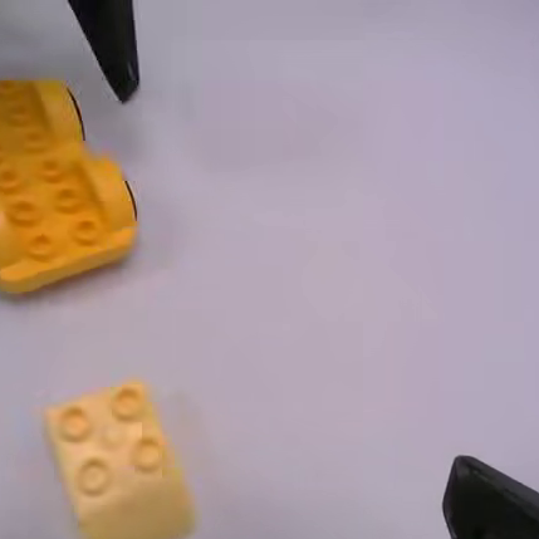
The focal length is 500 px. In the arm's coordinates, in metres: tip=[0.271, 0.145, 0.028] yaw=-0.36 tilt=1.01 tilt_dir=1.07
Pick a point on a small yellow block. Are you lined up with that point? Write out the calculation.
Small yellow block: pixel (122, 476)
Spot straight below the gripper: (169, 526)
Error right in the image ≈ -0.015 m
Error up in the image ≈ 0.011 m
Image right, in the arm's axes = (cos(yaw), sin(yaw)) = (cos(-0.36), sin(-0.36)) = (0.936, -0.352)
Image up, in the arm's axes = (-sin(yaw), cos(yaw)) = (0.352, 0.936)
Move = error right × image right + error up × image up = -0.015 × (0.936, -0.352) + 0.011 × (0.352, 0.936) = (-0.010, 0.016) m
New position = tip + move = (0.271, 0.145) + (-0.010, 0.016) = (0.261, 0.161) m
Distance to move = √((-0.010)² + 0.016²) = 0.019 m
Lined up (within 0.02 m)? 0.019 < 0.02, so yes
